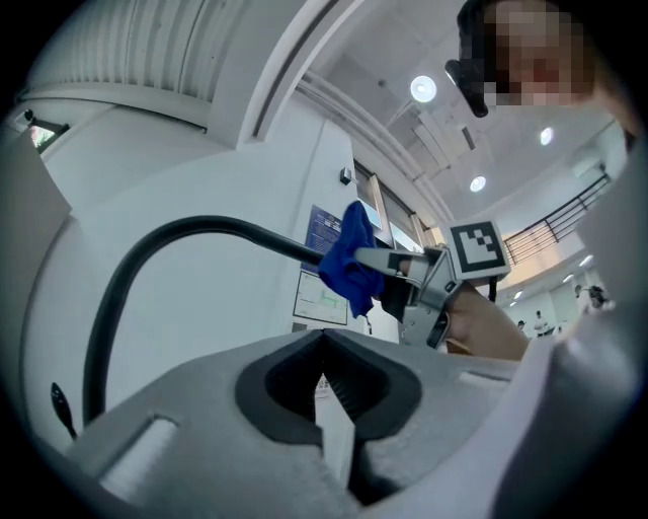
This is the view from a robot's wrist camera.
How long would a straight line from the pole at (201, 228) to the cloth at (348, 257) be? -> 19.6 cm
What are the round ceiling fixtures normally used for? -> They are used to light the room.
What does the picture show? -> A fisheye view over a grey gripper shows a person holding another gripper device that grips a blue cloth by a curved black tube, in a bright white room.
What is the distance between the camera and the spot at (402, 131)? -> 267.0 cm
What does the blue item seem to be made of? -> It seems to be made of soft fabric.
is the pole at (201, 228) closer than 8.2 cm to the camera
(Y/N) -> N
